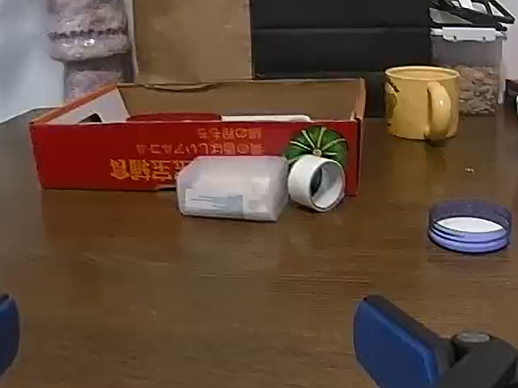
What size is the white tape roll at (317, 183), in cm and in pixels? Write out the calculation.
Actual size ≈ 4.7 cm
Edge pixels: (316, 156), (316, 212)
Size in pixels = 212 - 156 = 56 px
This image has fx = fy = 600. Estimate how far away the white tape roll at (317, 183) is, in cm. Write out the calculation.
Depth = focal length * actual size / size in pixels = 600 * 4.7 / 56 = 50.4 cm
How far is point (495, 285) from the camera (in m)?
0.35
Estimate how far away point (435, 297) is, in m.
0.35
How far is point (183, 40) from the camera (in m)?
0.92
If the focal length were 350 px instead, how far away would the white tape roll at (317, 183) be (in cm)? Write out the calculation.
Depth = focal length * actual size / size in pixels = 350 * 4.7 / 56 = 29.4 cm
